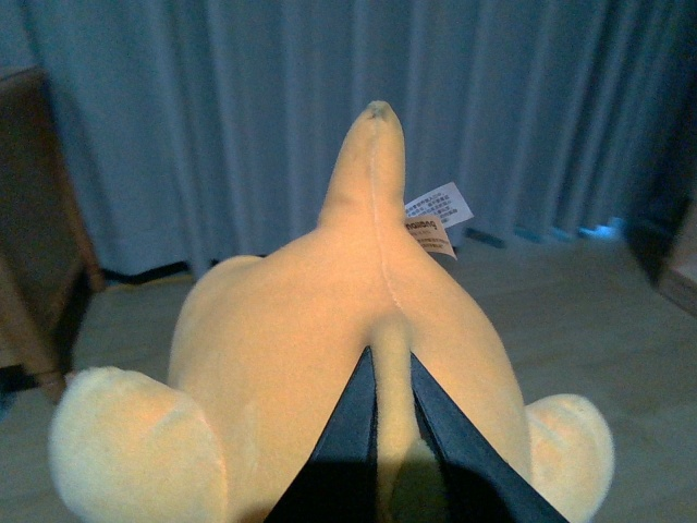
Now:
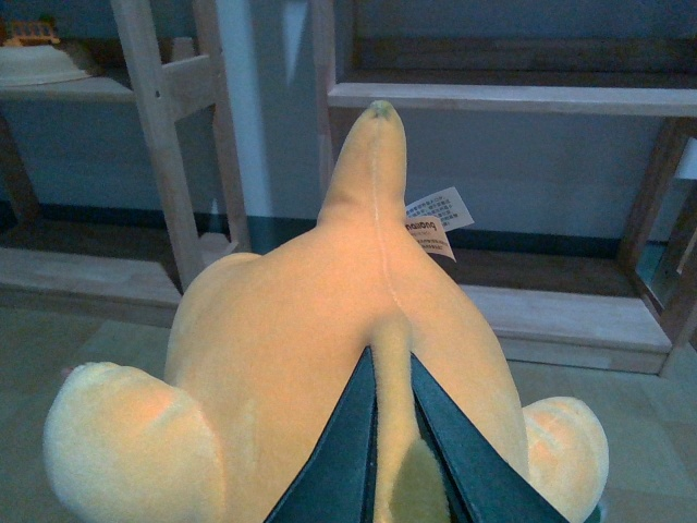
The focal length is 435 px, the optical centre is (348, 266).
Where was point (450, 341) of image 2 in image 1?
[455, 340]
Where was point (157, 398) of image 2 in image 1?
[161, 401]
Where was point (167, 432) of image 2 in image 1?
[171, 436]
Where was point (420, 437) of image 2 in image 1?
on the gripper
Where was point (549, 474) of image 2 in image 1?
[557, 471]
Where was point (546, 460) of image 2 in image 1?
[553, 457]
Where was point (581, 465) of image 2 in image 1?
[588, 462]
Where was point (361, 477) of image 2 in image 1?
on the gripper
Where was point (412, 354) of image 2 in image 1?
on the gripper
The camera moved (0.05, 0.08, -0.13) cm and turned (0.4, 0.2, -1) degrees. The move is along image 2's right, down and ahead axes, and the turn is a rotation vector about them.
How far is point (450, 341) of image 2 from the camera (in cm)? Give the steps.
In image 1: (455, 340)
Lens distortion: small
Corrected for the turn = (455, 340) rotated by (-0.4, -0.2, 1) degrees = (452, 345)
Parallax in y = 345 - 341 = 4 px, too small to triangulate
Depth ≈ 12.7 cm
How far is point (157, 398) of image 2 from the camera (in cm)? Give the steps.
In image 1: (161, 401)
Lens distortion: small
Corrected for the turn = (161, 401) rotated by (-0.4, -0.2, 1) degrees = (156, 401)
Parallax in y = 401 - 398 = 3 px, too small to triangulate
Depth ≈ 12.6 cm
